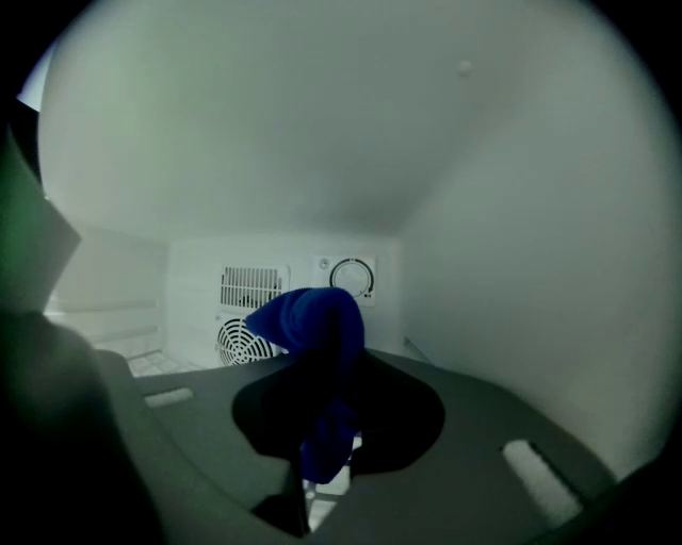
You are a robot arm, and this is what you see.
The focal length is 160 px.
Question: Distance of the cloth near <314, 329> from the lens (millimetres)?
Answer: 87 millimetres

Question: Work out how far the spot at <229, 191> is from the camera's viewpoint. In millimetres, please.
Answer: 93 millimetres

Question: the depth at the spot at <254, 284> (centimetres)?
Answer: 17.3 centimetres

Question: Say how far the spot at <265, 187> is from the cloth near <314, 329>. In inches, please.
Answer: 3.7 inches

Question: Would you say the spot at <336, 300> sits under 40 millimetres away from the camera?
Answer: No

